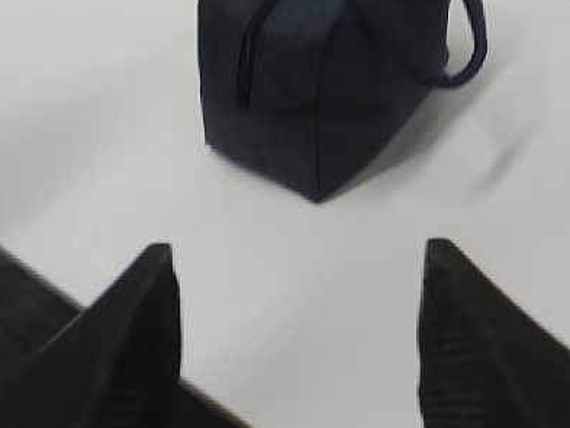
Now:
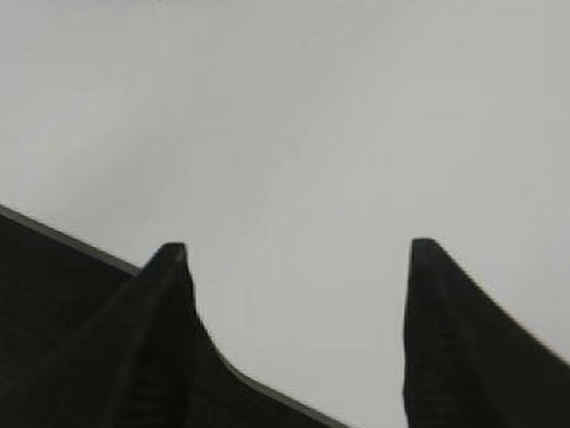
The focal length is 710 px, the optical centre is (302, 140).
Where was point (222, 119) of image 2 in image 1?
[365, 324]
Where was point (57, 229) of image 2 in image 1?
[224, 406]
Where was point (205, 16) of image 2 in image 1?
[356, 226]
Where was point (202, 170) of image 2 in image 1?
[345, 369]
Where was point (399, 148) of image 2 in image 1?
hidden
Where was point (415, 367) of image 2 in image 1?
on the gripper
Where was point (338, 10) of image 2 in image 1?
[471, 234]
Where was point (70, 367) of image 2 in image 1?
on the gripper
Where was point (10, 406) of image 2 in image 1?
on the gripper
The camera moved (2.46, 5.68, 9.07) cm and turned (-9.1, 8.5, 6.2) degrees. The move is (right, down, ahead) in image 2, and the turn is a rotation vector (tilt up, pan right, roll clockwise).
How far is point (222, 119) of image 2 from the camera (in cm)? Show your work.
Same point in image 1: (365, 324)
Lens distortion: small
Without the rotation = (365, 324) rotated by (9.1, -8.5, -6.2) degrees = (272, 205)
Shift in y = 205 - 119 = 86 px
Pixels from centre = 205 - 140 = 65 px
Depth = (focal length * move down - pixels from centre * move ahead) / shift = (710 * 5.68 - 65 * 9.07) / 86 = (4032.8 - 589.55) / 86 = 3443.25 / 86 = 40.0 cm
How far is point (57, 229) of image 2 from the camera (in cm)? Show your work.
Same point in image 1: (224, 406)
Lens distortion: small
Without the rotation = (224, 406) rotated by (9.1, -8.5, -6.2) degrees = (144, 301)
Shift in x = 144 - 57 = 87 px
Pixels from centre = 144 - 302 = -158 px
Depth = (focal length * move right - pixels from centre * move ahead) / shift = (710 * 2.46 - (-158) * 9.07) / 87 = (1746.6 - (-1433.06)) / 87 = 3179.66 / 87 = 36.5 cm
